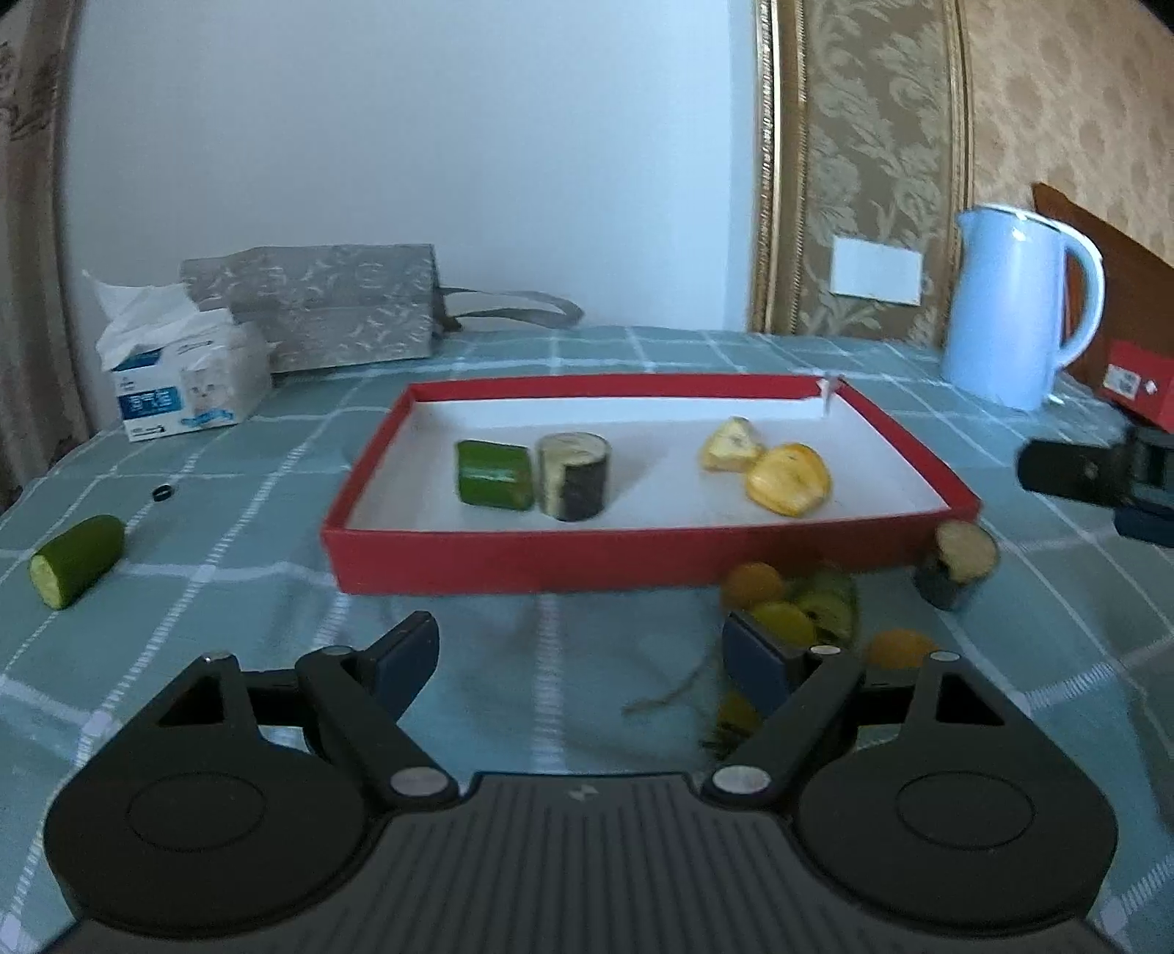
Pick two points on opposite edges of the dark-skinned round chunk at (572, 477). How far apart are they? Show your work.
Actual span ≈ 3.4 cm
Endpoints: (538, 477), (607, 477)
Span in the image = 607 - 538 = 69 px
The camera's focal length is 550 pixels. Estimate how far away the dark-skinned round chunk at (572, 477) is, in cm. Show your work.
Depth = focal length * actual span / span in the image = 550 * 3.4 / 69 = 27.1 cm
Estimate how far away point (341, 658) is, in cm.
9.3
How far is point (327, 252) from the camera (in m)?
0.47
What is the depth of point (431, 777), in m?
0.06
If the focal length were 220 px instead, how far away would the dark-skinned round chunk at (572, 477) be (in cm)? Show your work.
Depth = focal length * actual span / span in the image = 220 * 3.4 / 69 = 10.8 cm
